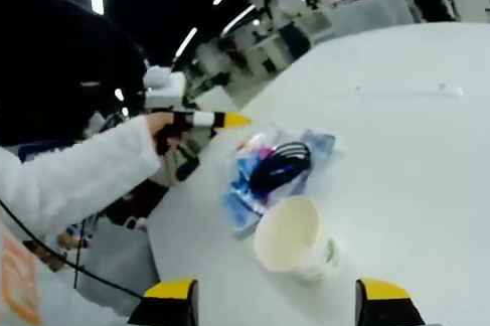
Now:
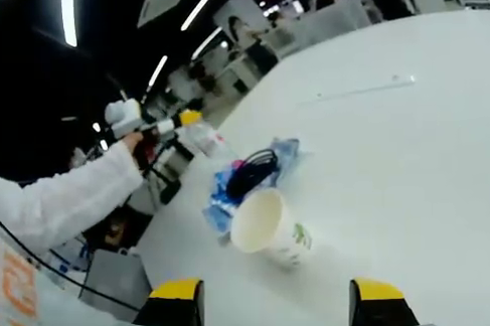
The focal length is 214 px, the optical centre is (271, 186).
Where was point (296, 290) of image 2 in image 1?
[314, 306]
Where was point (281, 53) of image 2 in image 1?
[314, 38]
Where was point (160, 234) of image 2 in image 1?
[172, 214]
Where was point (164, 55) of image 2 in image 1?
[194, 27]
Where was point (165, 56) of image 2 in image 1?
[194, 28]
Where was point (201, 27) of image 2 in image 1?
[234, 3]
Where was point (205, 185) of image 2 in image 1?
[226, 170]
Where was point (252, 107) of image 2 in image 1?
[281, 90]
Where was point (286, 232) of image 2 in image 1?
[318, 252]
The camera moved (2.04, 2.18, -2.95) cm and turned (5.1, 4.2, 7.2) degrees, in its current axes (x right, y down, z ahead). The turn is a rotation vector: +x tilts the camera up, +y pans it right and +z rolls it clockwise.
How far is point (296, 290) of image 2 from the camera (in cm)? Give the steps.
In image 1: (314, 306)
Lens distortion: too large to triangulate
Depth ~ 21.8 cm
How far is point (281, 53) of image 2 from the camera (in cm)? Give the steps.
In image 1: (314, 38)
Lens distortion: too large to triangulate
Depth ~ 251.4 cm
